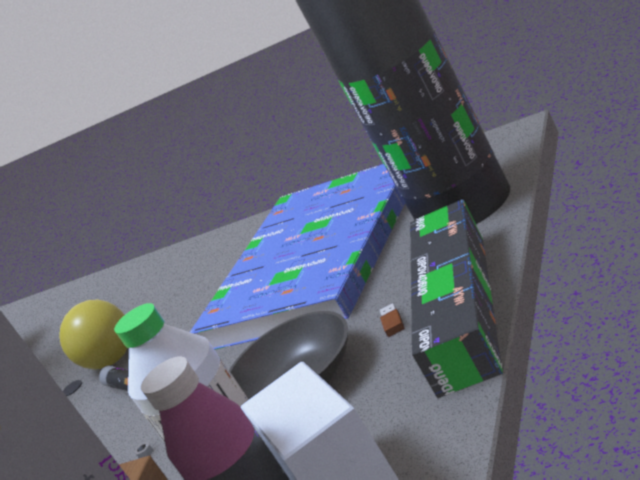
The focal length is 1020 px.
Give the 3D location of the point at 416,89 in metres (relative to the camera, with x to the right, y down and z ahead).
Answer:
(0.076, -0.119, 0.810)

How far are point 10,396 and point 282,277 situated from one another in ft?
1.659

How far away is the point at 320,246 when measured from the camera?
0.925 m

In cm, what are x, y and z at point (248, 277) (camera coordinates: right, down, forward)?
(-6.6, 3.5, 94.6)

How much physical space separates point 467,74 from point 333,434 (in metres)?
3.133

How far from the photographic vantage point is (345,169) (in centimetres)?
340.4

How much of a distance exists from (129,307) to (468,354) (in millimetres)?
528

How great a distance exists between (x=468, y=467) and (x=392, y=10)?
0.362 metres

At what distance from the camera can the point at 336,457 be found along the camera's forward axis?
1.913 feet

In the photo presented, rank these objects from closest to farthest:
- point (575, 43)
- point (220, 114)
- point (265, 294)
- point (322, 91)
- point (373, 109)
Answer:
point (373, 109)
point (265, 294)
point (575, 43)
point (322, 91)
point (220, 114)

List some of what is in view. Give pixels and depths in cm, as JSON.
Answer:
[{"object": "ball", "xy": [92, 334], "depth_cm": 95.1}, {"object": "plug", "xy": [391, 320], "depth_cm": 78.2}]

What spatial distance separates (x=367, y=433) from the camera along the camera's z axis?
23.13 inches

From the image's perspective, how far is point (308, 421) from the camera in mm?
590

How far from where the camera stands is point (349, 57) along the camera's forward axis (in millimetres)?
804

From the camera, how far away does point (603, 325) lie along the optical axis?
6.550 ft

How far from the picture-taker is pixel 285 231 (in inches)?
39.20

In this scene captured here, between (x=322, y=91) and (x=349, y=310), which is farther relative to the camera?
(x=322, y=91)

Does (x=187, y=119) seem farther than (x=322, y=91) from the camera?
Yes
